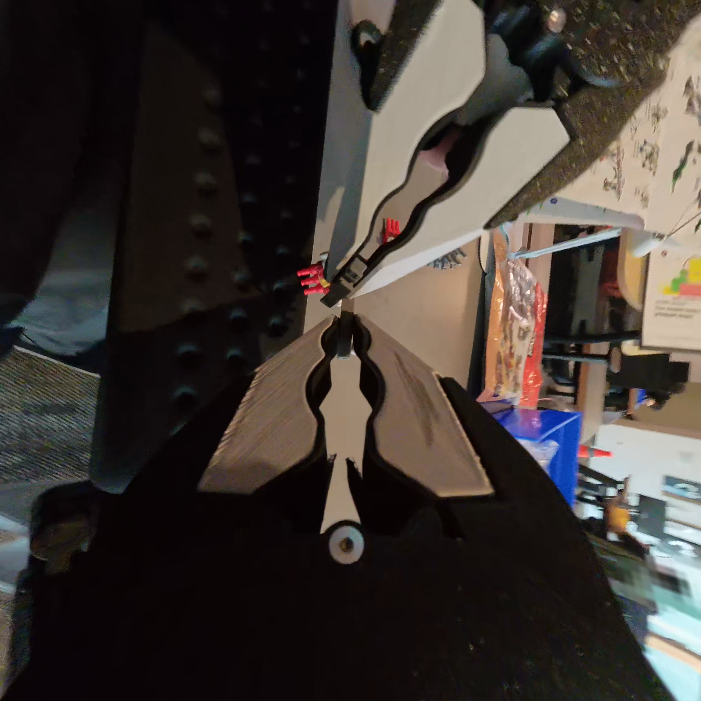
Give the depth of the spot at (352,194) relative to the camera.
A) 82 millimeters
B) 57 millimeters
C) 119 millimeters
C) 119 millimeters

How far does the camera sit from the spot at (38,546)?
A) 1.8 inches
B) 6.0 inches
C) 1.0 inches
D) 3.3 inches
B) 6.0 inches

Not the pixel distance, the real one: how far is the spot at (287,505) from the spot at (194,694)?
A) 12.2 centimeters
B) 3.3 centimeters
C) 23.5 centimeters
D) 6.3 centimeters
B) 3.3 centimeters

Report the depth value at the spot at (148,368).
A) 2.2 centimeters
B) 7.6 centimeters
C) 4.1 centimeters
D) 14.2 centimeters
D) 14.2 centimeters

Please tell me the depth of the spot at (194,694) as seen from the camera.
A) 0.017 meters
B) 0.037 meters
B) 0.037 meters

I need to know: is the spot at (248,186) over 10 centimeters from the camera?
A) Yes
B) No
A) Yes

